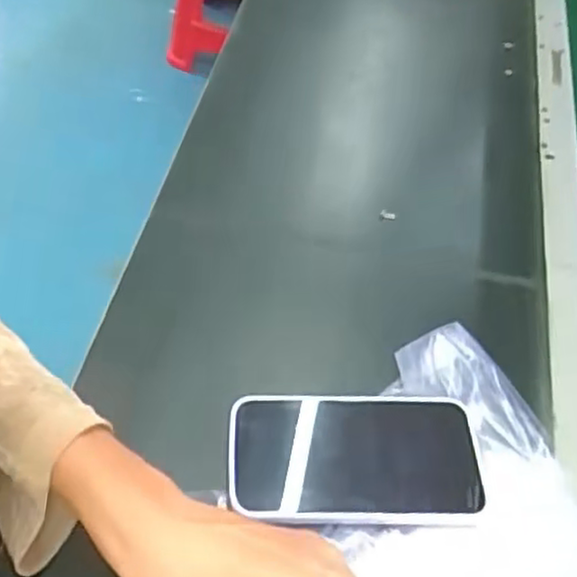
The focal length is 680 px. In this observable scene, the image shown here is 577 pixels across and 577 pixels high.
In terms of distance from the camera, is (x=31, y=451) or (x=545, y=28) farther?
(x=545, y=28)

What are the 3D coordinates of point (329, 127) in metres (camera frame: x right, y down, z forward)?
(0.043, -0.170, 0.705)

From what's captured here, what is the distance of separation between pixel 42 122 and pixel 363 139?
1390 millimetres

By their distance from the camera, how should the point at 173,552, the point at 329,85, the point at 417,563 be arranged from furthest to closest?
the point at 329,85 → the point at 417,563 → the point at 173,552

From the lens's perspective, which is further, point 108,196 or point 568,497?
point 108,196

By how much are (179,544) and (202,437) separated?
30.8 centimetres

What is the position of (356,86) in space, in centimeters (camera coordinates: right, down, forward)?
(7.1, -21.4, 70.8)

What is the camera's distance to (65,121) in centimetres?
180.8

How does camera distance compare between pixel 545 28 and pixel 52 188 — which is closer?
pixel 545 28

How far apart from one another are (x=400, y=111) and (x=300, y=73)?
0.415 feet

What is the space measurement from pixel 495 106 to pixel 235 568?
1.647ft

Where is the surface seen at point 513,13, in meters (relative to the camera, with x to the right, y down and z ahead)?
(0.234, -0.288, 0.704)

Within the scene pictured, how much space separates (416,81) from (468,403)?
1.223 feet

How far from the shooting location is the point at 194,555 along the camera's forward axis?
30.1 centimetres

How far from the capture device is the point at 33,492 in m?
0.326

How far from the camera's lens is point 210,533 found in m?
0.309

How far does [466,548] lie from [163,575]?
0.192 m

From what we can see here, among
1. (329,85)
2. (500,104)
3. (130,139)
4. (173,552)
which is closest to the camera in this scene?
(173,552)

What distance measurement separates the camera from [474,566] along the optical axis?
404mm

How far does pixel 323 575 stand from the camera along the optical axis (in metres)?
0.299

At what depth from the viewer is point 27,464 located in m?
0.324

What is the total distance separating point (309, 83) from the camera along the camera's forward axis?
2.393 ft

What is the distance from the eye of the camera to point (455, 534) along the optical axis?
0.411m
